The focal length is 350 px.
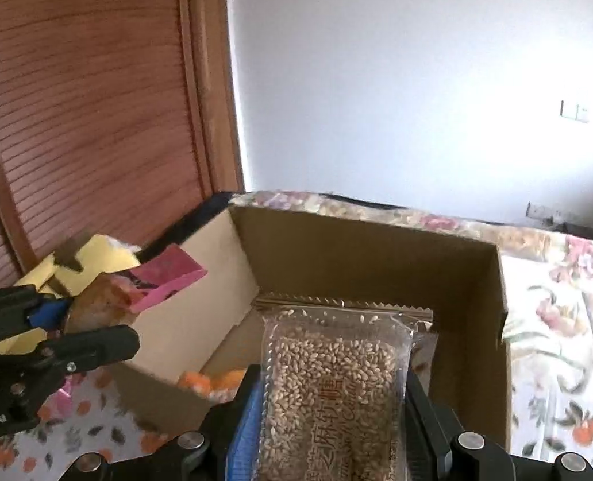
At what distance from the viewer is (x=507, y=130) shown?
153.9 cm

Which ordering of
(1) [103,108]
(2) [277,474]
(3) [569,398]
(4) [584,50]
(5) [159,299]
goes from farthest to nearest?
1. (4) [584,50]
2. (1) [103,108]
3. (3) [569,398]
4. (5) [159,299]
5. (2) [277,474]

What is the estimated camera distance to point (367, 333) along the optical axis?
112mm

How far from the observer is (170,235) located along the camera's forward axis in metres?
1.054

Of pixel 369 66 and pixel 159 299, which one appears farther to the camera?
pixel 369 66

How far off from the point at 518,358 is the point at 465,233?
53.7cm

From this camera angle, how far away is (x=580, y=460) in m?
0.051

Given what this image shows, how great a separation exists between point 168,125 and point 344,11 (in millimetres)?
1239

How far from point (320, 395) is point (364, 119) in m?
1.968

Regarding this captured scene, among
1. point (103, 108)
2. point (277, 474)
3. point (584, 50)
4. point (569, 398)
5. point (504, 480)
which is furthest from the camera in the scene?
point (584, 50)

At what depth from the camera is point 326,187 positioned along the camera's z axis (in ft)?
7.258

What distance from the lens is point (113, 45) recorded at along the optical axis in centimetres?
76.1

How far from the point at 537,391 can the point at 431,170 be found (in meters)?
1.736

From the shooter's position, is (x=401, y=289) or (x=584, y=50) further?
(x=584, y=50)

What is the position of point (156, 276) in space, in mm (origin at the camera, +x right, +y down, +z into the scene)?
(-68, 16, 162)

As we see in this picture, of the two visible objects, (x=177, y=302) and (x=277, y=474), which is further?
(x=177, y=302)

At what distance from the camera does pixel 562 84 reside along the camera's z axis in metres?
1.271

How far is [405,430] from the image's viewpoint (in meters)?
0.083

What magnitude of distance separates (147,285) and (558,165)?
1.992m

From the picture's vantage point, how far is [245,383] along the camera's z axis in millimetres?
101

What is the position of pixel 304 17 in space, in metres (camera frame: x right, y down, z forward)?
(0.017, -1.277, 1.727)

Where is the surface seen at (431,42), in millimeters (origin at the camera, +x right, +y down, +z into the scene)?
(654, -1037, 1514)

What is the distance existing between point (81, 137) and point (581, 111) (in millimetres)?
2069
